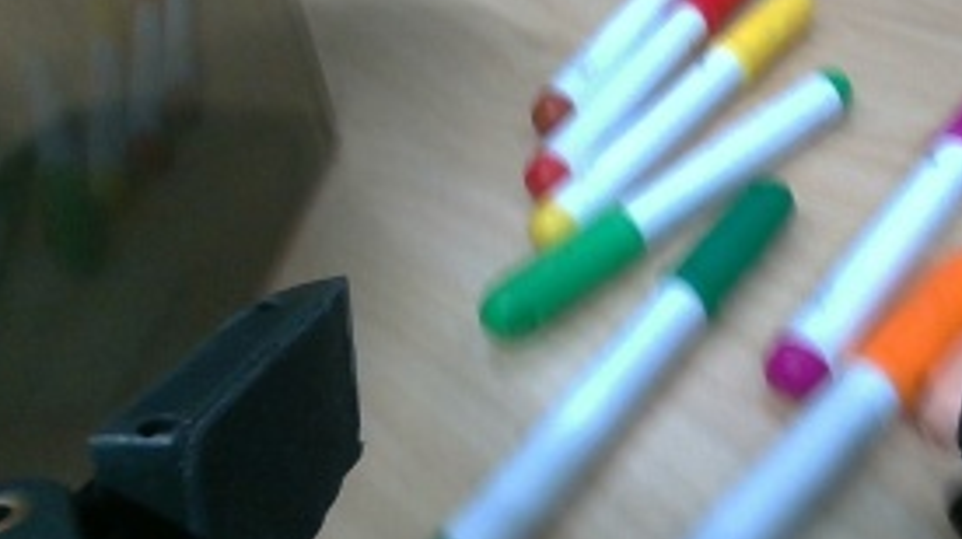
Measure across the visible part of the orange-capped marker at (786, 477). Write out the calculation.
Physical size: about 1.5 cm
Opposite edges: (763, 456), (817, 505)
Apparent size = sqrt((817 - 763)^2 + (505 - 456)^2) = 73 px
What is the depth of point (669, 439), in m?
0.180
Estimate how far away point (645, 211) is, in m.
0.205
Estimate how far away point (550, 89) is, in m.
0.240
